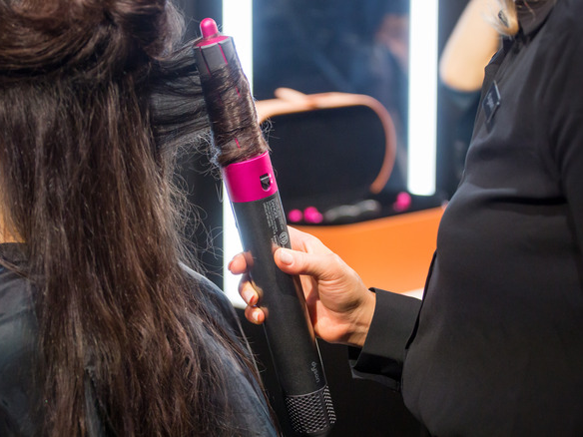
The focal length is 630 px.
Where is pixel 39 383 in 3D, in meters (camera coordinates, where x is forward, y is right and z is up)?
(0.72, -0.30, -0.19)

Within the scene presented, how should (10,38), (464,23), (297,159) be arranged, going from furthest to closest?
(464,23) → (297,159) → (10,38)

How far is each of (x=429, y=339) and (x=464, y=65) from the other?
1744 mm

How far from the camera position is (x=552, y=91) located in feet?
2.22

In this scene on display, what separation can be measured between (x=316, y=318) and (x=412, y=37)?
1608 millimetres

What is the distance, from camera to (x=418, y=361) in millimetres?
924

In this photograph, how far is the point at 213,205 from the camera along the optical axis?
6.64 feet

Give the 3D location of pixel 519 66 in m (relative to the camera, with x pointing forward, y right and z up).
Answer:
(0.75, 0.27, 0.18)

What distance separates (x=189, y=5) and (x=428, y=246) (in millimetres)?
1181

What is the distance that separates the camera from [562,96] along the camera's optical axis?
0.66 m

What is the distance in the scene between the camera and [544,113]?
0.68 meters

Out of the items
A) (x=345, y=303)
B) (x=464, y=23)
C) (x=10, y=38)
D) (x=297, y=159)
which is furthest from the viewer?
(x=464, y=23)

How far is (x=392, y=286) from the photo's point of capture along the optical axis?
2.21 m

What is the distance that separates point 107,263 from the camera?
2.51ft

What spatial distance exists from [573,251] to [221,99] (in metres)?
0.44

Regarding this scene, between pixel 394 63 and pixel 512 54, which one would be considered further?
pixel 394 63

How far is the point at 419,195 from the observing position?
7.74ft

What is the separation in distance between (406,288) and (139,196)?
63.7 inches

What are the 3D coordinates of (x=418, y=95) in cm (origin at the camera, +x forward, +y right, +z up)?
(243, 49, 47)

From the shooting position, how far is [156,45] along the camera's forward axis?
0.79 metres

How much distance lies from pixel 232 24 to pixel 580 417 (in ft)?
4.84

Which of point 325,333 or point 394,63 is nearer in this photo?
point 325,333

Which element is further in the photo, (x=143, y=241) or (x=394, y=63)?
(x=394, y=63)
